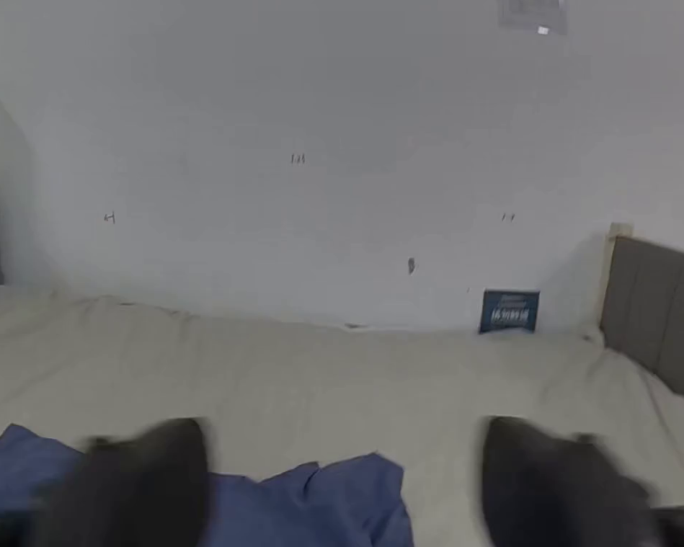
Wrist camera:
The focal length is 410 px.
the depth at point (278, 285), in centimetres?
120.1
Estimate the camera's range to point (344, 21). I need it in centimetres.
101.3
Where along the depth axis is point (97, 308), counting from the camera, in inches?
42.2
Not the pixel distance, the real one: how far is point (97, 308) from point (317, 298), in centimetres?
66.1
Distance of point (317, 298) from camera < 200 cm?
Yes.
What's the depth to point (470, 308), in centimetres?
116.7
